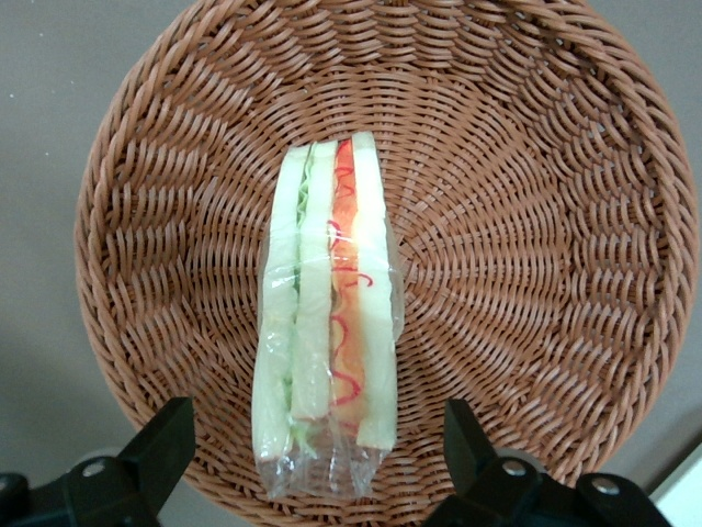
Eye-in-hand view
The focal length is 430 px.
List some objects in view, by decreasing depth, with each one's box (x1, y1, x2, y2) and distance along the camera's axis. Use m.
- brown wicker basket: [76, 0, 698, 526]; 0.235 m
- wrapped sandwich: [252, 133, 404, 497]; 0.140 m

